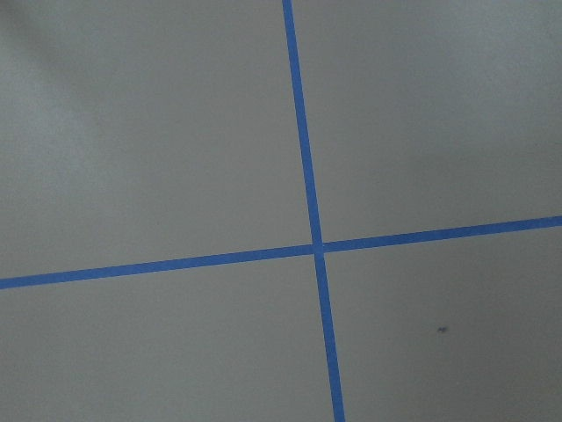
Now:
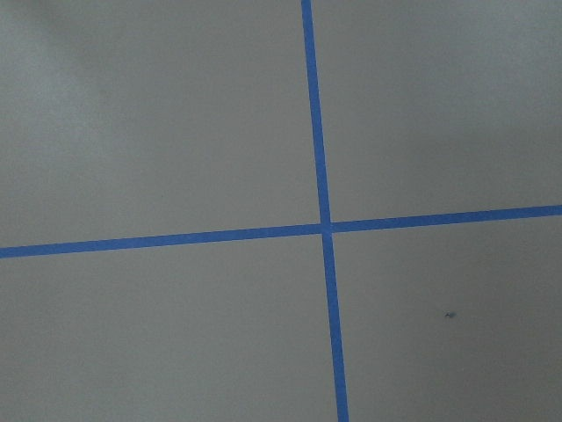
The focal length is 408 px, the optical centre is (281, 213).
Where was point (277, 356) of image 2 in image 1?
[275, 377]
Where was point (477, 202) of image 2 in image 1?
[463, 218]
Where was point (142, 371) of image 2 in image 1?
[142, 396]
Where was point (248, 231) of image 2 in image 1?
[242, 254]
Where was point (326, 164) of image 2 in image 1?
[315, 187]
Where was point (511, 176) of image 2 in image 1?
[495, 191]
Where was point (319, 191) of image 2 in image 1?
[309, 212]
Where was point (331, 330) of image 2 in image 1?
[326, 348]
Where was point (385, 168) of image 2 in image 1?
[373, 188]
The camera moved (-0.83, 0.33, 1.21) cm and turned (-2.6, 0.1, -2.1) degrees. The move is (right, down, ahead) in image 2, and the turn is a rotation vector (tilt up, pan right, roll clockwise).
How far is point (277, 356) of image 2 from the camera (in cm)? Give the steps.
In image 1: (275, 377)
Lens distortion: small
With the camera's turn undone = (275, 377) rotated by (2.6, -0.1, 2.1) degrees = (269, 356)
Parallax in x = 269 - 277 = -8 px, too small to triangulate
Estimated depth ~ 38.1 cm
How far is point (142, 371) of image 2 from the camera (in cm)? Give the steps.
In image 1: (142, 396)
Lens distortion: small
With the camera's turn undone = (142, 396) rotated by (2.6, -0.1, 2.1) degrees = (138, 369)
Parallax in x = 138 - 142 = -4 px, too small to triangulate
Estimated depth ~ 38.2 cm
